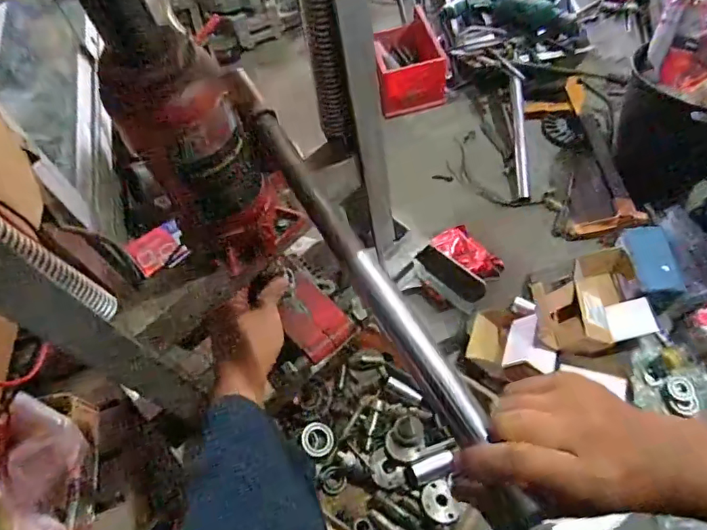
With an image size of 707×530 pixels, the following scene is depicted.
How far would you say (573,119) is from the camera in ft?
3.204

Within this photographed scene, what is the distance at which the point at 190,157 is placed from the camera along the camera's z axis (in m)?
0.333

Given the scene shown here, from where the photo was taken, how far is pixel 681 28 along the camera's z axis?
2.473ft

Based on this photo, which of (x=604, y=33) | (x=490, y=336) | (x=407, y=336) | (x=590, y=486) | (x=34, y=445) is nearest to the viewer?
(x=590, y=486)

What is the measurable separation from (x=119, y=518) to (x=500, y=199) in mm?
779

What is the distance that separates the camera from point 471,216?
954 millimetres

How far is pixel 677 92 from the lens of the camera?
738mm

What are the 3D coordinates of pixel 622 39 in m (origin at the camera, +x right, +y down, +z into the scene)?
(0.635, -0.533, 1.128)

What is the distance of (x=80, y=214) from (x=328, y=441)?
49.5 cm

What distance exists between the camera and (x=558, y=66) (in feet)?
3.255

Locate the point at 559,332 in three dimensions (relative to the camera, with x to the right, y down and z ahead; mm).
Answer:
(298, 98, 705)

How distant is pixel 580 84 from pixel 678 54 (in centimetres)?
25.9

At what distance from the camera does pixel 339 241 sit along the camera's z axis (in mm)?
346

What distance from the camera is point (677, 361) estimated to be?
2.368 feet

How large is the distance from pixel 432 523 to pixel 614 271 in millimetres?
471

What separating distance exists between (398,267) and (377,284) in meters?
0.331

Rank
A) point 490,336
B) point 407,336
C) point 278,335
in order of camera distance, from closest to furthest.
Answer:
point 407,336 → point 278,335 → point 490,336

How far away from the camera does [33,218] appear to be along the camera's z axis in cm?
51.8

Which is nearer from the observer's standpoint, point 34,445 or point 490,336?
point 34,445

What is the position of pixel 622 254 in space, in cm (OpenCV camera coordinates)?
(42.9, -1.6, 77.0)

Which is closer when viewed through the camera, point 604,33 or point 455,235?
point 455,235

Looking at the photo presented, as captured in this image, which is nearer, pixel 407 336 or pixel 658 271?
pixel 407 336

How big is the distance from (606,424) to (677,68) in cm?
70.5
